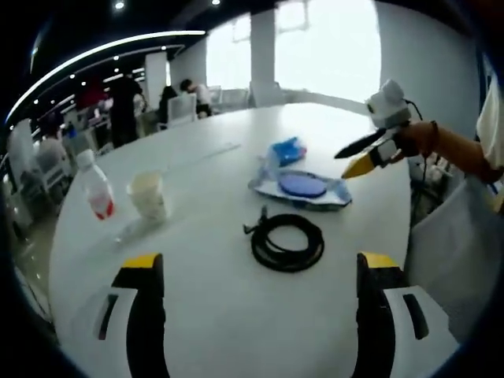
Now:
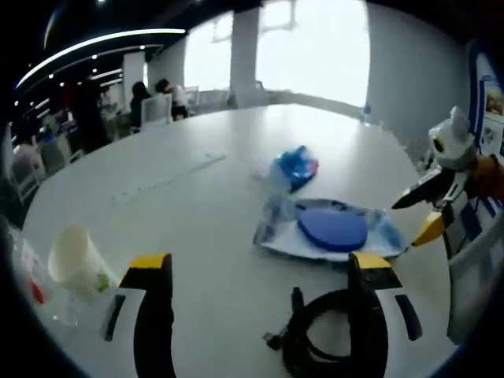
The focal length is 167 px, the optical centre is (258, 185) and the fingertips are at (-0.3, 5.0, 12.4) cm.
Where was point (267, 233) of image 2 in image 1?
[257, 184]
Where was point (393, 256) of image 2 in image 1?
[341, 205]
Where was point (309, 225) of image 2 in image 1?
[284, 183]
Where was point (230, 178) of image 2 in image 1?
[241, 160]
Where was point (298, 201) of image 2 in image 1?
[282, 170]
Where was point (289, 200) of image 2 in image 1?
[277, 170]
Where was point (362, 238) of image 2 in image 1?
[320, 192]
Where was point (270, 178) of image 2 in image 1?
[267, 157]
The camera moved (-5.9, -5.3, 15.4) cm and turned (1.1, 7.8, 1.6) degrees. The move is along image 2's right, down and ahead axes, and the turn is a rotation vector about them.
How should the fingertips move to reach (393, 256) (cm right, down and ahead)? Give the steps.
Match in image 1: (341, 205)
Lens distortion: too large to triangulate
Depth by eye ≈ 14.7 cm
Right of the camera ≈ 17.3 cm
Down from the camera ≈ 9.1 cm
Offset = (right, down, depth) − fingertips = (17.3, 9.1, 14.7) − (-0.3, 5.0, 12.4) = (17.6, 4.1, 2.3) cm
Between the fingers? no
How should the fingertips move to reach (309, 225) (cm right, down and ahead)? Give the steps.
Match in image 1: (284, 183)
Lens distortion: small
With the camera's turn undone = (284, 183) rotated by (-1.1, -7.8, -1.6) degrees = (261, 186)
Disparity in x = 261 − 309 = -48 px
Pixels from centre = 261 − 258 = 3 px
Depth = (focal length × move right − pixels from centre × move ahead) / disparity = (167 × (-5.9) − 3 × 15.4) / (-48) = (-985.3 − 46.2) / (-48) = -1031.5 / (-48) = 21.5 cm
Right of the camera ≈ 6.8 cm
Down from the camera ≈ 5.5 cm
Offset = (right, down, depth) − fingertips = (6.8, 5.5, 21.5) − (-0.3, 5.0, 12.4) = (7.1, 0.5, 9.1) cm
Between the fingers? no
